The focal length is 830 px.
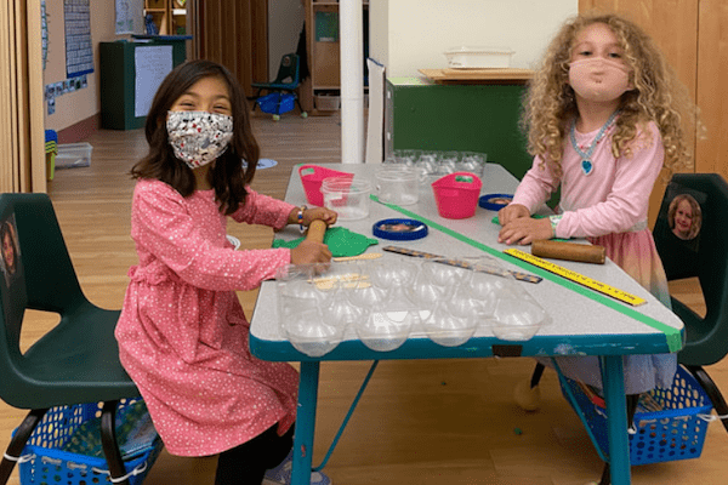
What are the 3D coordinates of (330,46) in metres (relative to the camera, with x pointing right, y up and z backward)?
(-0.41, 2.42, -10.18)

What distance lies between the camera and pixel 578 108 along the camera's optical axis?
6.55 ft

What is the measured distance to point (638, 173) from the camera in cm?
181

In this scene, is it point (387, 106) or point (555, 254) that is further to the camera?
point (387, 106)

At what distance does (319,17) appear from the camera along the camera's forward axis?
10.1 metres

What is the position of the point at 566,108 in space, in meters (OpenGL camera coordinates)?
(0.49, 0.33, -2.00)

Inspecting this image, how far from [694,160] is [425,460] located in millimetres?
2024

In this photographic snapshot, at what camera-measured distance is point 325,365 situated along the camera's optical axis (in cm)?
272

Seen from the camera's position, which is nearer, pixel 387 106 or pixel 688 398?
pixel 688 398

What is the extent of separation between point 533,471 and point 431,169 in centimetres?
89

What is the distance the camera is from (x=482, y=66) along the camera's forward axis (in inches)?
113

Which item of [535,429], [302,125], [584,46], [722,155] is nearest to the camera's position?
[584,46]

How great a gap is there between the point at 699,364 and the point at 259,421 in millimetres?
1025

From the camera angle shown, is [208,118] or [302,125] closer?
[208,118]

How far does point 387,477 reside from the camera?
202 centimetres

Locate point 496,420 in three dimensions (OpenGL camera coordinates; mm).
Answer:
(373, -499, -2316)

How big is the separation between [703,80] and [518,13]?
860 mm

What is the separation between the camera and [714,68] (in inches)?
131

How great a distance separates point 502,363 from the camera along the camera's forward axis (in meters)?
2.73

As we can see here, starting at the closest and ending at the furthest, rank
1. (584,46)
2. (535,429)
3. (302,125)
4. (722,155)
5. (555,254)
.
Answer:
(555,254), (584,46), (535,429), (722,155), (302,125)

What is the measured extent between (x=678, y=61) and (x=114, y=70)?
6.40 metres

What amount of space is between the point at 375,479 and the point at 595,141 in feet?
3.15

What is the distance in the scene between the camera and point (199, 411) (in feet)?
5.24
